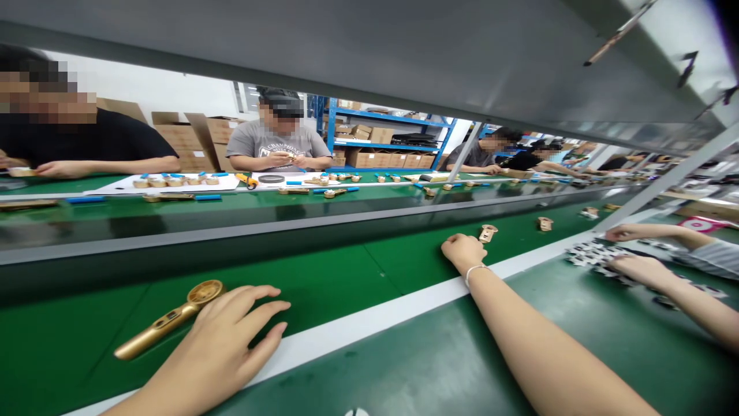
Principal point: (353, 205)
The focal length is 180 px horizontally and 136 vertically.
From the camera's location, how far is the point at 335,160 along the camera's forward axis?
2.600m

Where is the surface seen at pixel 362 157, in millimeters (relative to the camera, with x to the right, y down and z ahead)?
(127, -909, 2533)

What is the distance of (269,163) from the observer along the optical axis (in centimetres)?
87.4

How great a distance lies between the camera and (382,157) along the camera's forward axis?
269.8 centimetres

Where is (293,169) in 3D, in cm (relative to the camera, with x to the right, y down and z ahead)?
(-36.3, -29.4, 107.0)

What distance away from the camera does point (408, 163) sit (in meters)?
3.019

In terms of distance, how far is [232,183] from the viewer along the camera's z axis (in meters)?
0.772

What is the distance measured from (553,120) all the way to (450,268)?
175.2cm

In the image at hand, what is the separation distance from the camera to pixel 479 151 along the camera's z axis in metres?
1.696

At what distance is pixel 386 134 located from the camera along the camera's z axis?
8.197 ft

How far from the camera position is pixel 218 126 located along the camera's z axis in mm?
1722

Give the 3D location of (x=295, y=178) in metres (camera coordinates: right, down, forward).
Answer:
(-0.288, -0.179, 0.880)

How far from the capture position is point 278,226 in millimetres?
488

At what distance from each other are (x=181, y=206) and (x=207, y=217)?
0.097 metres

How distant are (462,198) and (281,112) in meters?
1.810
